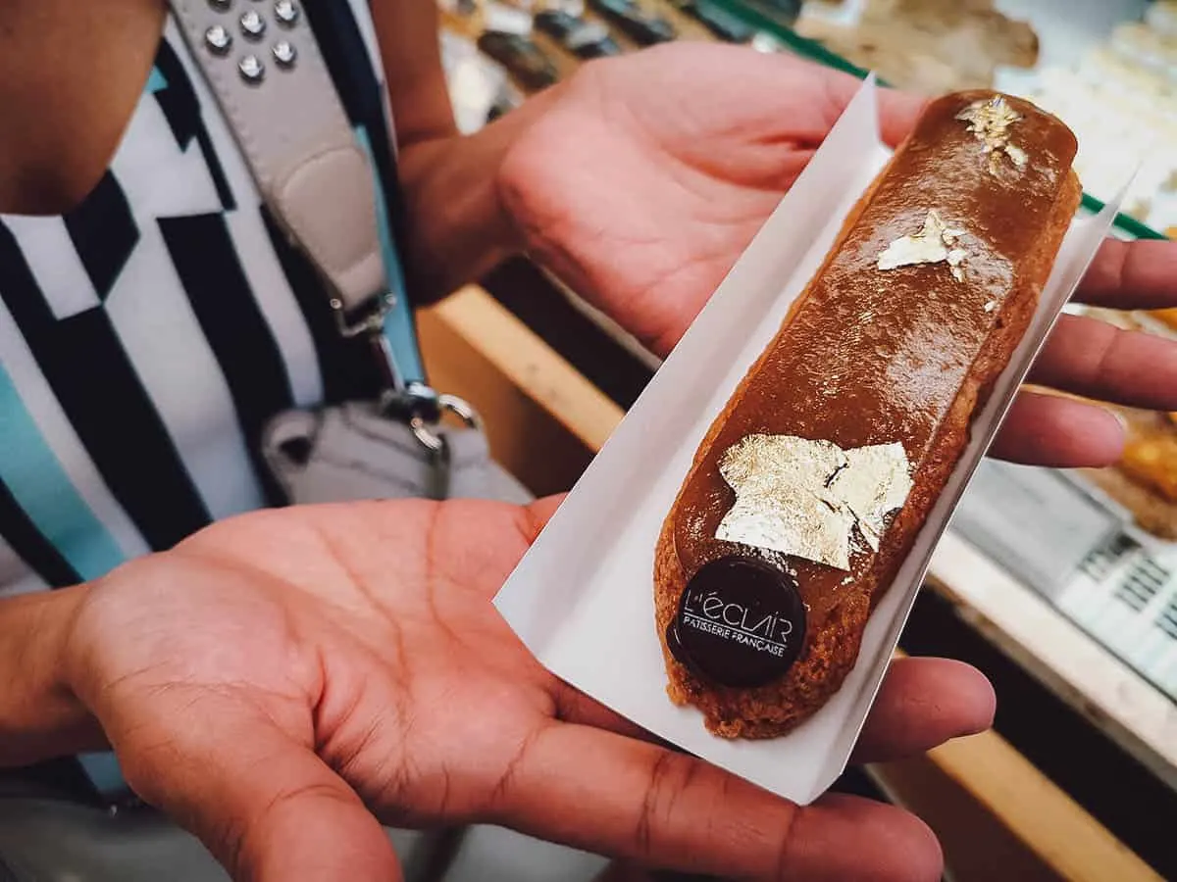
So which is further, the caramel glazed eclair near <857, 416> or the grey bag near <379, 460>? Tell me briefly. The grey bag.
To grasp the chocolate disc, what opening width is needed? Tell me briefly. Around 2.5 centimeters, I'd say.
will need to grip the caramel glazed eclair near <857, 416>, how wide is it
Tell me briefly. 4.4 centimeters, roughly.
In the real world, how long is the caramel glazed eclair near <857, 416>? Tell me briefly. About 13.8 centimeters, I think.
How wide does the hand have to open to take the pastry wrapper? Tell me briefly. roughly 7.0 centimeters
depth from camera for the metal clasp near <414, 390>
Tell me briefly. Around 31.9 centimeters.
